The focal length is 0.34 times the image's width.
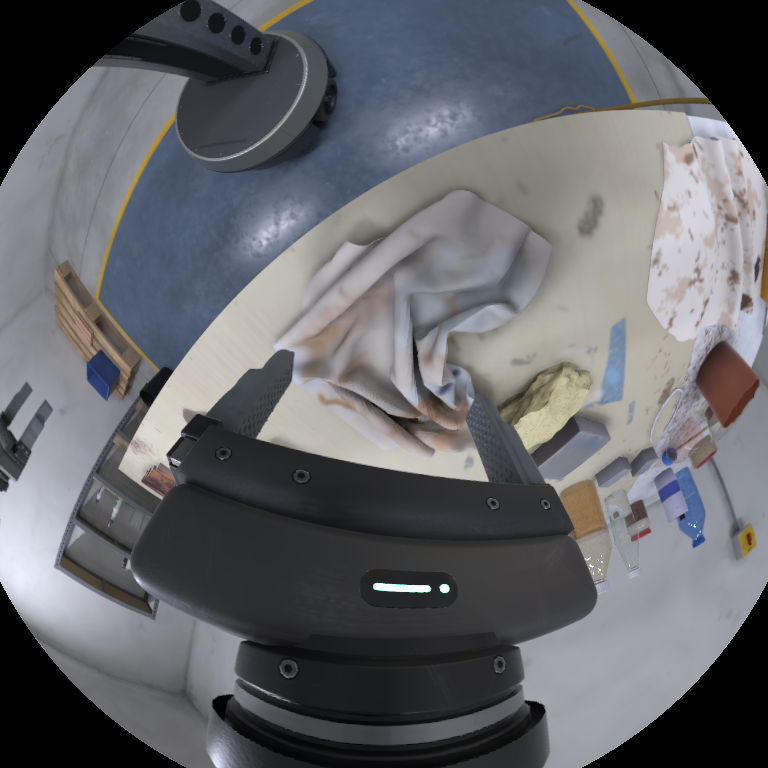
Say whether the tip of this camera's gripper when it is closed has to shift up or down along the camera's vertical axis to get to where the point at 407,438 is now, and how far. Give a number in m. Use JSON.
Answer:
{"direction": "down", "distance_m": 0.048}

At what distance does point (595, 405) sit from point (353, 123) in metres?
1.034

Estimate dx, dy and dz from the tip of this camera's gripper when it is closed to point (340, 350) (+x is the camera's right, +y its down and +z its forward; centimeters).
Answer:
(-3.2, -2.6, 3.1)

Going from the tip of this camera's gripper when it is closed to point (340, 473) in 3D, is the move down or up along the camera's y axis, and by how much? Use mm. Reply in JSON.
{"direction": "down", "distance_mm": 20}

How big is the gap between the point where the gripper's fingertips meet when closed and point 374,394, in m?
0.055

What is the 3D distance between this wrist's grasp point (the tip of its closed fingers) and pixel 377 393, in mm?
56

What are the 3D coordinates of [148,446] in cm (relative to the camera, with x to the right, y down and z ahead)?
(-53.8, 14.3, 41.0)

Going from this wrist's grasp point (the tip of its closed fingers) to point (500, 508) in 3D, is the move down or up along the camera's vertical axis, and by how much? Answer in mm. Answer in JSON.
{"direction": "down", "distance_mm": 32}

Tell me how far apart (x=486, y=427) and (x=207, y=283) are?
4.531ft

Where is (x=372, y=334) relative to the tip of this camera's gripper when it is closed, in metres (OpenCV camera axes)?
(-0.009, -0.038, 0.033)

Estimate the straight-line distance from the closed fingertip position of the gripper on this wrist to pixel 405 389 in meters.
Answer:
0.042

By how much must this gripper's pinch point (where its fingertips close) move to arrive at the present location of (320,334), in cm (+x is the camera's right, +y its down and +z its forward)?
(-4.7, -3.8, 3.2)

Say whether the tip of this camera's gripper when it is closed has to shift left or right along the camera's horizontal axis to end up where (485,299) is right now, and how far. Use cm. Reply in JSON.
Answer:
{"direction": "right", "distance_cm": 6.6}

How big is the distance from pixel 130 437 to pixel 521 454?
2969mm

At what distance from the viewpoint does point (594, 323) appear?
0.158m

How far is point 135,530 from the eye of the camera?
131.0 cm

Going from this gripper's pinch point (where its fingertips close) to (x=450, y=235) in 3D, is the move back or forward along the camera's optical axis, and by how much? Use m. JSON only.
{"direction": "back", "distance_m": 0.033}

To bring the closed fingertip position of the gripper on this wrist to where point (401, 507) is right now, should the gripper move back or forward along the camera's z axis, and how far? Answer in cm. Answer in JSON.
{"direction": "back", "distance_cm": 9.7}

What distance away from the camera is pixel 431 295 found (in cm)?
16.0

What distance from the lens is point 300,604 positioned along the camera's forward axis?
0.100 feet
